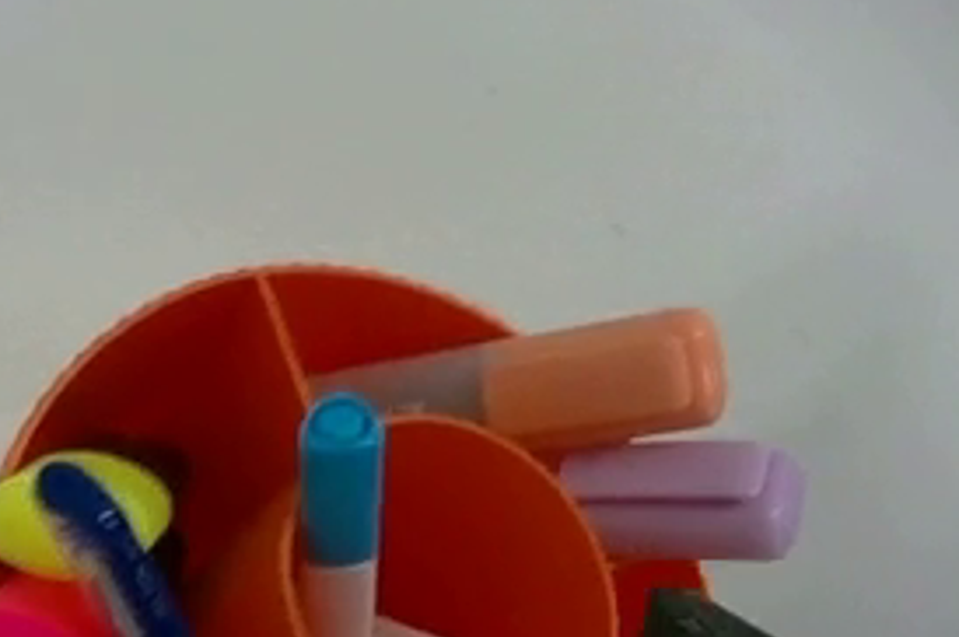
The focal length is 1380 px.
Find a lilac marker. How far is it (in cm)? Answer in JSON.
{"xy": [687, 502], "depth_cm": 25.6}
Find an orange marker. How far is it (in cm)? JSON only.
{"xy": [561, 369], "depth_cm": 26.4}
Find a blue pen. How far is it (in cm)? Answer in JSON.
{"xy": [152, 621], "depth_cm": 20.8}
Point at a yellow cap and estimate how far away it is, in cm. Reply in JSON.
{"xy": [15, 523], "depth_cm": 21.0}
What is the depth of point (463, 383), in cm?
27.5
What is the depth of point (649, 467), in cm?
26.1
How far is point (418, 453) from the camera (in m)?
0.241
